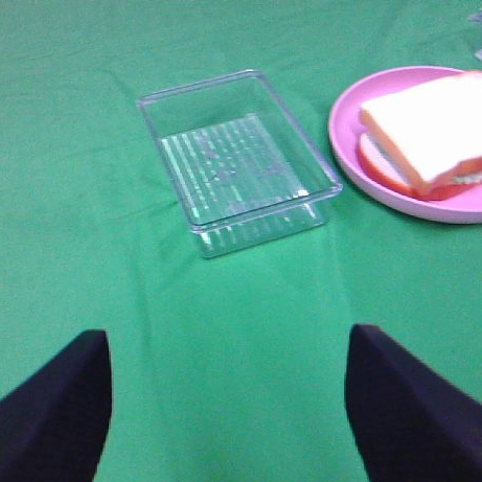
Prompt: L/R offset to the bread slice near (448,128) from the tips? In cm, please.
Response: I'd say 20.7 cm to the right.

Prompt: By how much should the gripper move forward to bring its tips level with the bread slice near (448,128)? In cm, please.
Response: The bread slice near (448,128) is 36.8 cm ahead.

